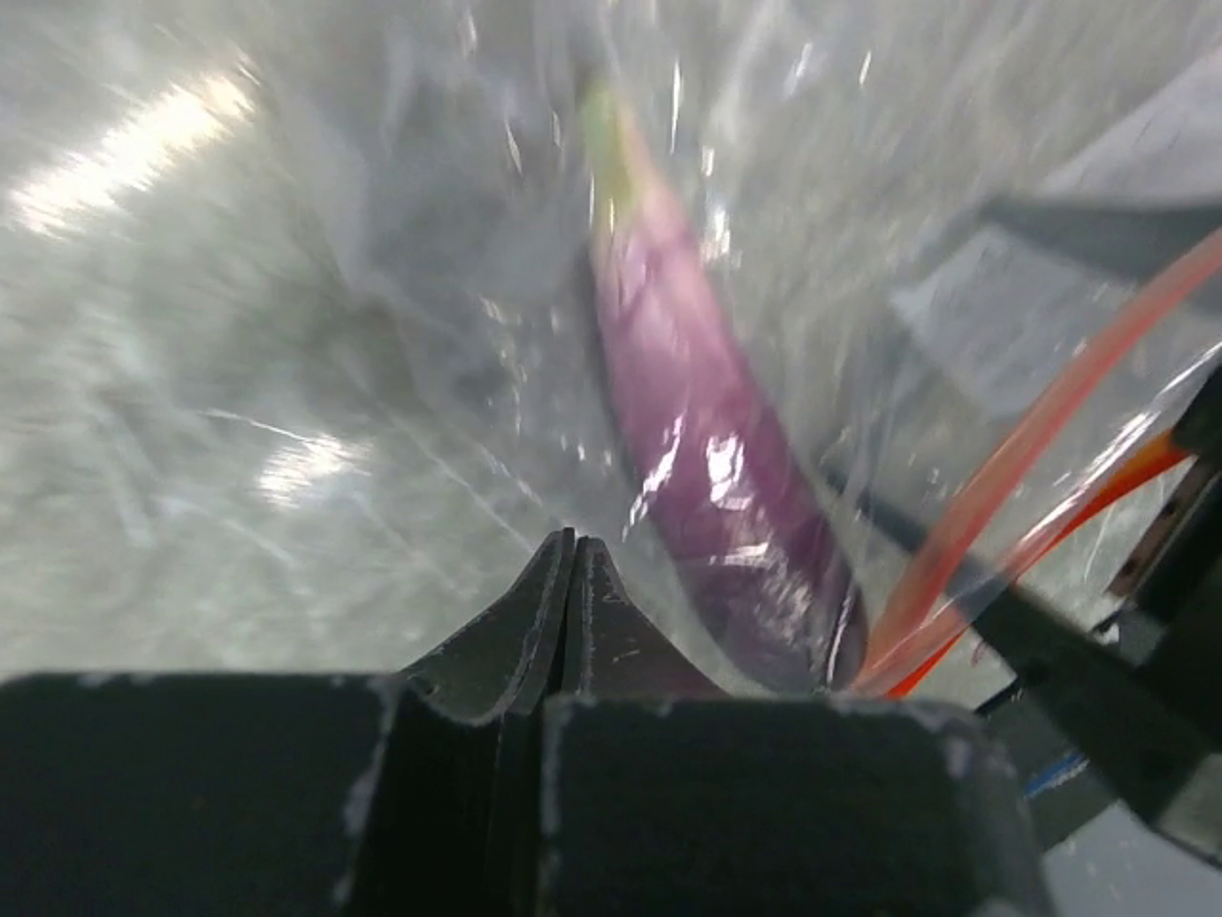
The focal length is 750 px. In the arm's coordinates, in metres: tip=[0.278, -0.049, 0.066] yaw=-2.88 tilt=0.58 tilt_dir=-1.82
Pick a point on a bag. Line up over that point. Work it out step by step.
Bag: pixel (440, 230)
Going straight down, the gripper lands at: (520, 448)
Offset right in the image ≈ -0.017 m
Offset up in the image ≈ 0.056 m
Image right, in the arm's axes = (cos(yaw), sin(yaw)) = (cos(-2.88), sin(-2.88)) = (-0.966, -0.259)
Image up, in the arm's axes = (-sin(yaw), cos(yaw)) = (0.259, -0.966)
Move = offset right × image right + offset up × image up = -0.017 × (-0.966, -0.259) + 0.056 × (0.259, -0.966) = (0.031, -0.050) m
Target = tip + move = (0.278, -0.049) + (0.031, -0.050) = (0.309, -0.099) m
Distance to move = √(0.031² + (-0.050)²) = 0.059 m
Already lined up (within 0.02 m)? 0.059 ≥ 0.02, so no
